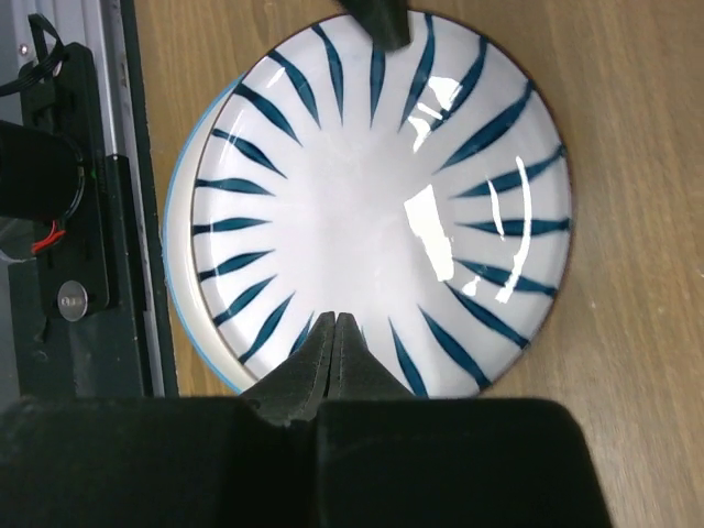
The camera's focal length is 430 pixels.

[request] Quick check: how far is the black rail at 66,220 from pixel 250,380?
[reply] 0.197 m.
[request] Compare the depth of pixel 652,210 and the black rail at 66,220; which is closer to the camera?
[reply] Pixel 652,210.
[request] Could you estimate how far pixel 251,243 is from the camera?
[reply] 0.249 m.
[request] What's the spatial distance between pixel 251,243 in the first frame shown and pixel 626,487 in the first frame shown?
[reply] 0.225 m.
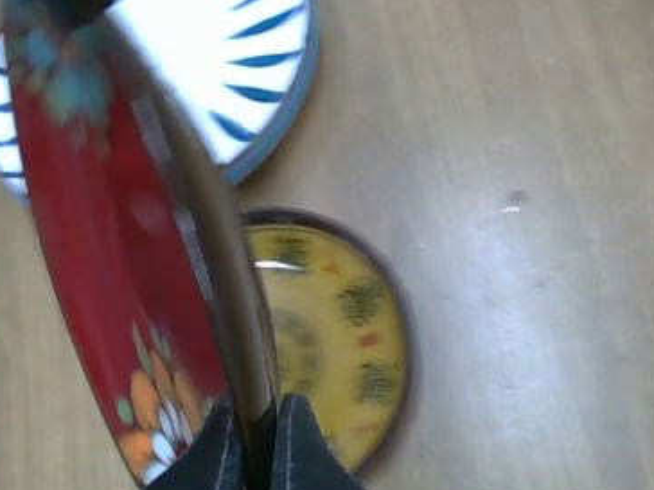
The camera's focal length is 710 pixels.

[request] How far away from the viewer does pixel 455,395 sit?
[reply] 0.315 m.
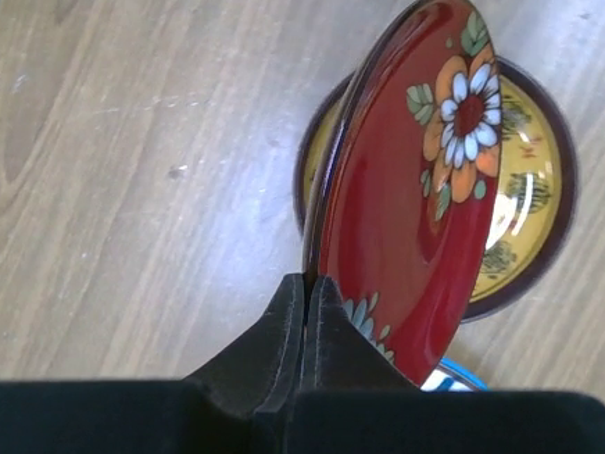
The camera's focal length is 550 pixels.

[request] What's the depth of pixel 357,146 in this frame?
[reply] 0.159 m.
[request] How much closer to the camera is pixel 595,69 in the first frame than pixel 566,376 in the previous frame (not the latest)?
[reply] 0.104 m.
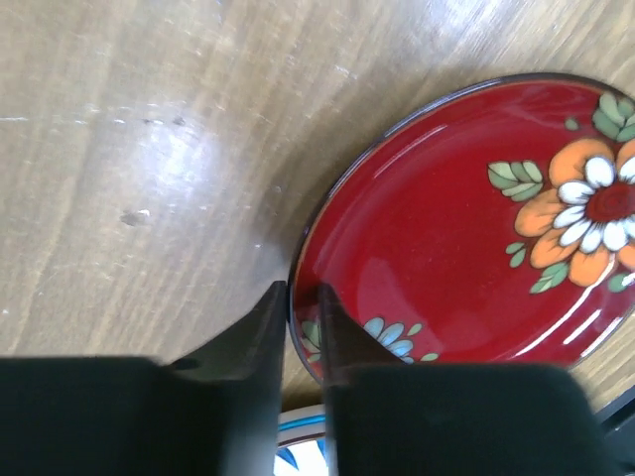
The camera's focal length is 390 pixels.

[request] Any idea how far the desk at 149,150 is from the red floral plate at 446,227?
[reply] 0.118 m.
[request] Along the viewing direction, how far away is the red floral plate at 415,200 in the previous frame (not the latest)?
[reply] 0.207 m.
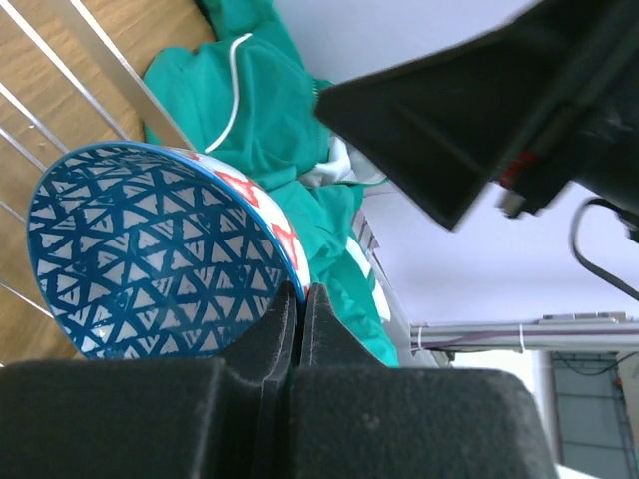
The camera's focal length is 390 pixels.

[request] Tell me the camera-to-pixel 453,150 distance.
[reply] 0.139 m.
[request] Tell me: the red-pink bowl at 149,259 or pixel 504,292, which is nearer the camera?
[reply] The red-pink bowl at 149,259.
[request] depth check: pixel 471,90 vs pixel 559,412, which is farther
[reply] Pixel 559,412.
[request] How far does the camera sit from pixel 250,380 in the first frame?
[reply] 0.243 m.
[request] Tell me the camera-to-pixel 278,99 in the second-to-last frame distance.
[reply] 0.138 m.
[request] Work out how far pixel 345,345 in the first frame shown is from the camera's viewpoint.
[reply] 0.111 m.
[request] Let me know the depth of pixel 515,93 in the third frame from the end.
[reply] 0.277 m.
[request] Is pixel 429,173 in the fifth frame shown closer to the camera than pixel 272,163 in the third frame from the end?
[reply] Yep.
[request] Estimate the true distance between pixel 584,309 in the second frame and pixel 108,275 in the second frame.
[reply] 0.216 m.
